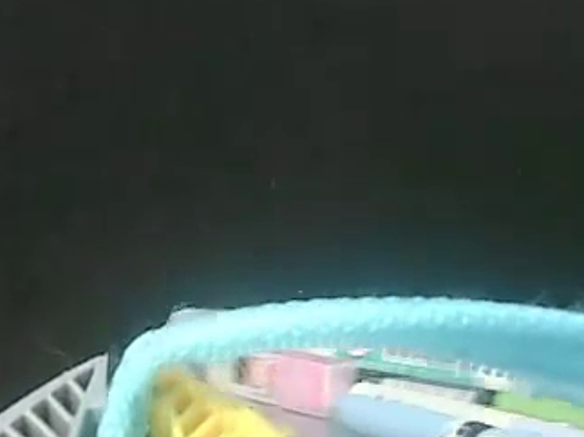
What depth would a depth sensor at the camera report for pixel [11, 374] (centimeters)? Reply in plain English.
I'd estimate 31.7 centimeters.

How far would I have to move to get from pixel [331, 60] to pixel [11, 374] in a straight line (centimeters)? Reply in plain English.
That's roughly 18.5 centimeters.

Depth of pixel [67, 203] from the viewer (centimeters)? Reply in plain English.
Roughly 32.9 centimeters.

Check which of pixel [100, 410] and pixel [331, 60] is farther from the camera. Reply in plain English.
My answer is pixel [331, 60].

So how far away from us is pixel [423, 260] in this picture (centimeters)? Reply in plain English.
Around 34.1 centimeters.

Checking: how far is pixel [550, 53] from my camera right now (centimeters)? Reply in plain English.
Estimated at 36.0 centimeters.

